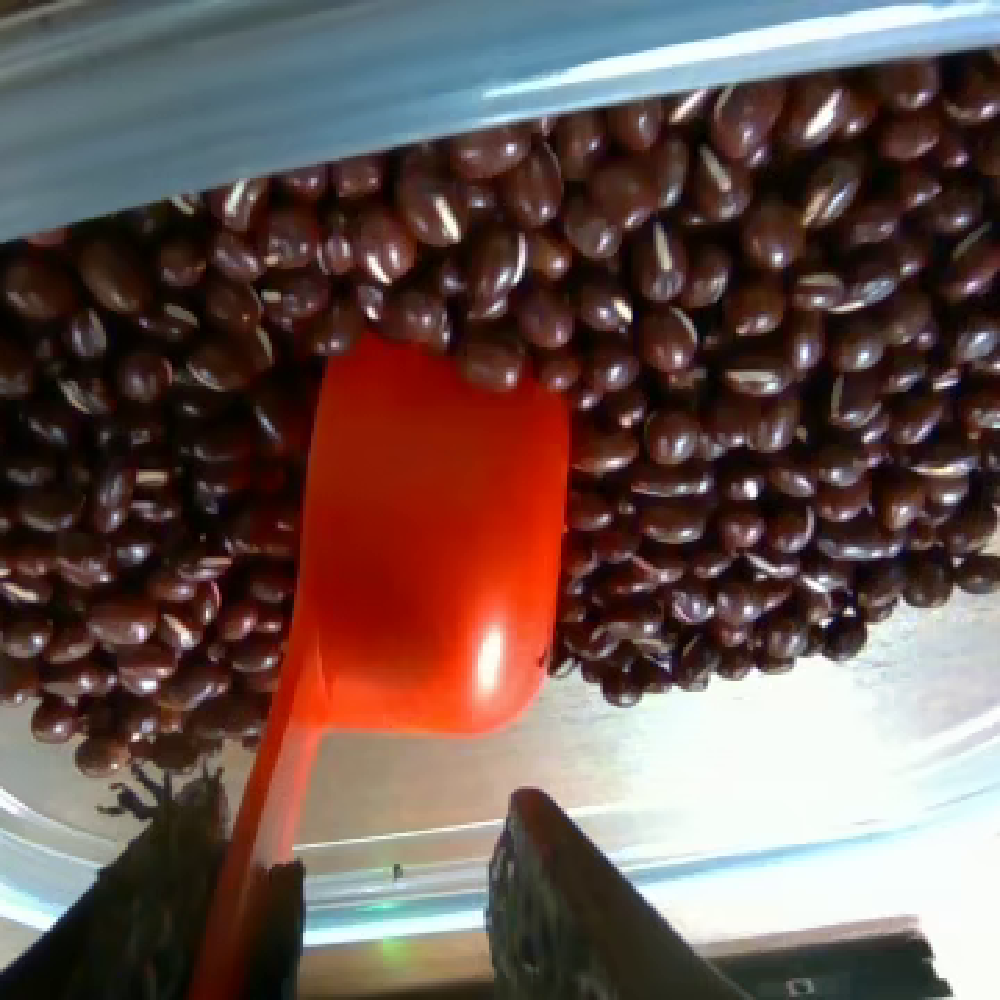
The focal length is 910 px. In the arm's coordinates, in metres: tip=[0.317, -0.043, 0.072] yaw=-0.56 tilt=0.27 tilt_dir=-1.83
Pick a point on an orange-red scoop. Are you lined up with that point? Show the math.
Orange-red scoop: pixel (423, 620)
Spot straight below the gripper: (366, 742)
Gap right in the picture ≈ 0.007 m
Gap up in the picture ≈ 0.017 m
Picture right, in the arm's axes = (cos(yaw), sin(yaw)) = (cos(-0.56), sin(-0.56)) = (0.847, -0.531)
Picture up, in the arm's axes = (-sin(yaw), cos(yaw)) = (0.531, 0.847)
Move = gap right × picture right + gap up × picture up = 0.007 × (0.847, -0.531) + 0.017 × (0.531, 0.847) = (0.015, 0.011) m
New position = tip + move = (0.317, -0.043) + (0.015, 0.011) = (0.332, -0.032) m
Distance to move = √(0.015² + 0.011²) = 0.019 m
Lined up (within 0.02 m)? 0.019 < 0.02, so yes
